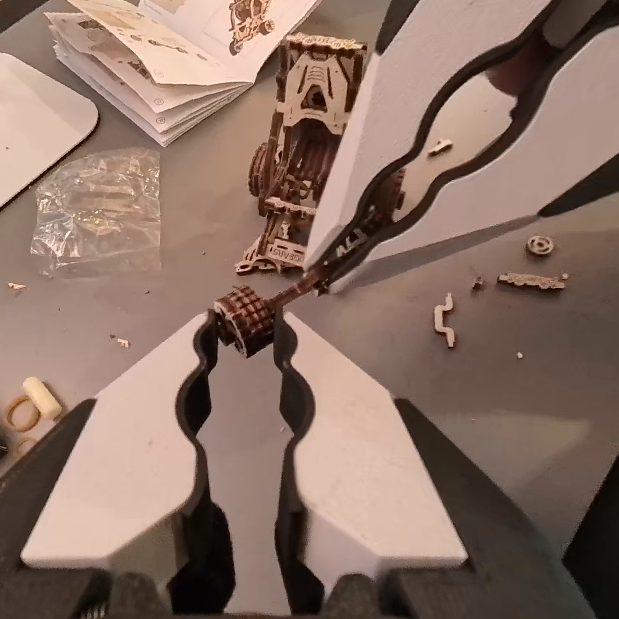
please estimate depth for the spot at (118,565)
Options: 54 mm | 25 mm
54 mm
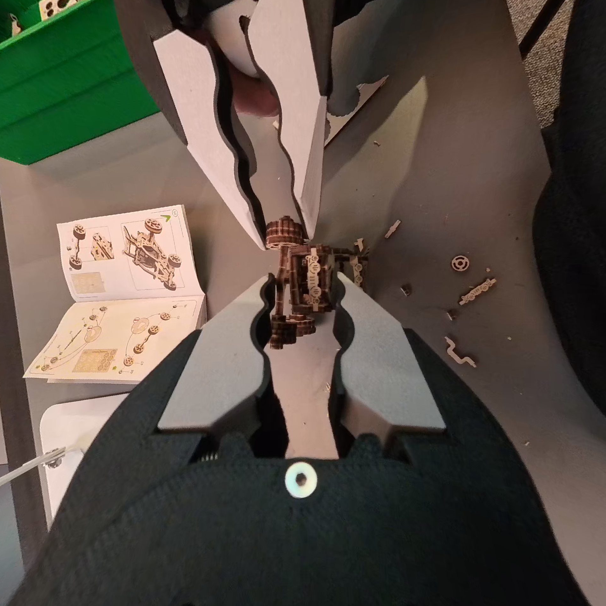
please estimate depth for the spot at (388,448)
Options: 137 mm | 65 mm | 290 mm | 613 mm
65 mm
